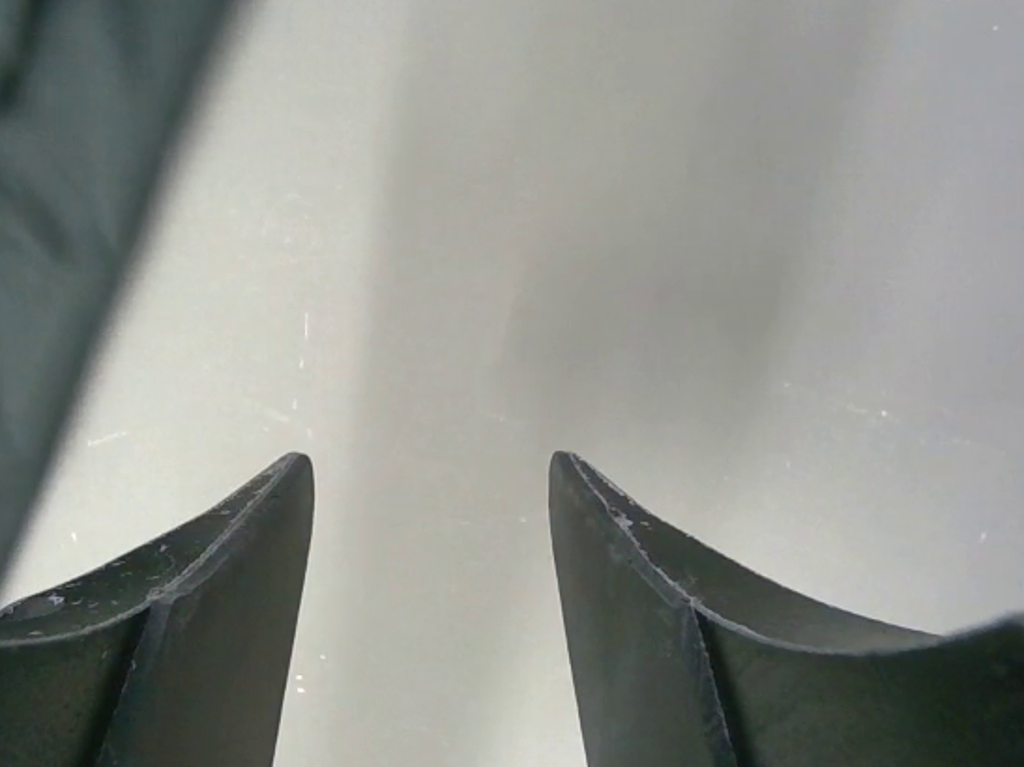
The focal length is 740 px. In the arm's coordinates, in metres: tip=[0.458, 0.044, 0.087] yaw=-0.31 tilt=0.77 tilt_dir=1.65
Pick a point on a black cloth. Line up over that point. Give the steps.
Black cloth: at (29, 47)
Where the gripper would land: (515, 401)
Error right in the image: about -0.171 m
Error up in the image: about 0.110 m
Image right, in the arm's axes = (cos(yaw), sin(yaw)) = (cos(-0.31), sin(-0.31)) = (0.952, -0.305)
Image up, in the arm's axes = (-sin(yaw), cos(yaw)) = (0.305, 0.952)
Move = error right * image right + error up * image up = -0.171 * (0.952, -0.305) + 0.110 * (0.305, 0.952) = (-0.129, 0.157) m
New position = tip + move = (0.458, 0.044) + (-0.129, 0.157) = (0.329, 0.201) m
Distance to move = sqrt((-0.129)^2 + 0.157^2) = 0.203 m
Lined up before moving (within 0.02 m)? 0.203 >= 0.02, so no
